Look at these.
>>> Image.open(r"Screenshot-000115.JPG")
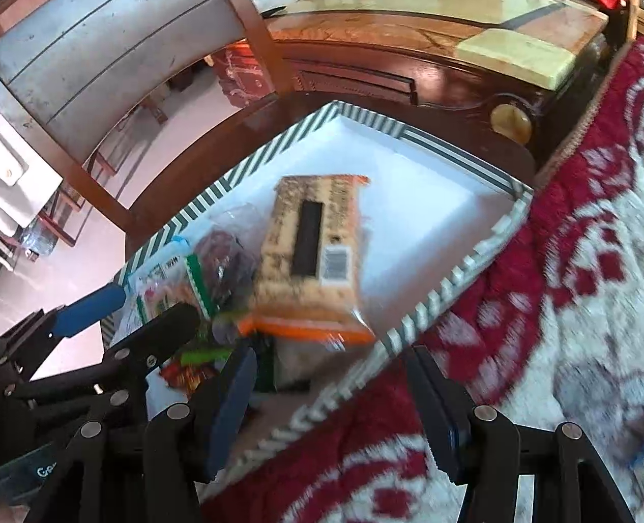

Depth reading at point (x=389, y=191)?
256mm
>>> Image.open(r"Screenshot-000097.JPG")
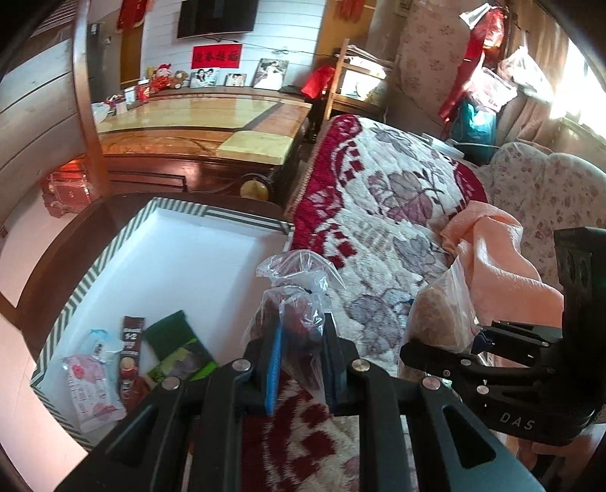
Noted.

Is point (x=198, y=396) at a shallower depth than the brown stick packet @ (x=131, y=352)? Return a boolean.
True
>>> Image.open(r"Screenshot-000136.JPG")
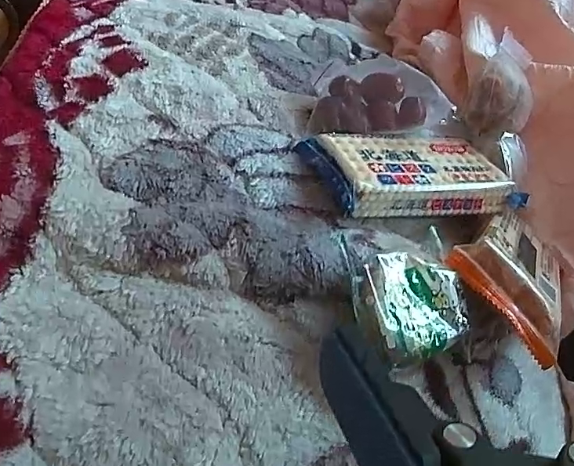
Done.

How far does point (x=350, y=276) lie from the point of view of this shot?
208mm
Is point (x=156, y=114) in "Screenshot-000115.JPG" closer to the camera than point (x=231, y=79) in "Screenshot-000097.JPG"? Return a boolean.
False
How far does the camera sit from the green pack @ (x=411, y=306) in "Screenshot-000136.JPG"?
189mm
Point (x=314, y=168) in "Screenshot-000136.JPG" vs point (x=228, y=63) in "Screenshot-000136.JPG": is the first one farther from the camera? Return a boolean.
False
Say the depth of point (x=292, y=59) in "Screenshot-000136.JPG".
341mm
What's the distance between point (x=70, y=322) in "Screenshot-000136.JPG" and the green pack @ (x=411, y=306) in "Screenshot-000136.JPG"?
134mm
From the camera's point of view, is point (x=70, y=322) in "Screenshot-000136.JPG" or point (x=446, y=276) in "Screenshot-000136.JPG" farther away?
Point (x=446, y=276) in "Screenshot-000136.JPG"
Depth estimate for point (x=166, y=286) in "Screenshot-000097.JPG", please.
241mm
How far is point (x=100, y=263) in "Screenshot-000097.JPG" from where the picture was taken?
210mm
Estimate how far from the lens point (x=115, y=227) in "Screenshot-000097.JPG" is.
296mm
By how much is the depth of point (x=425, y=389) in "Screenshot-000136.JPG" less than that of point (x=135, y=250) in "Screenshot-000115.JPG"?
149mm
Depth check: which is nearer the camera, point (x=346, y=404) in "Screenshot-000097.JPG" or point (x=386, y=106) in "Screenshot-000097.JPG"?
Point (x=346, y=404) in "Screenshot-000097.JPG"
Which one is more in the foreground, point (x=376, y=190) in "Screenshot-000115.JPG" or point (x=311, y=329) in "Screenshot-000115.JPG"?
Point (x=311, y=329) in "Screenshot-000115.JPG"
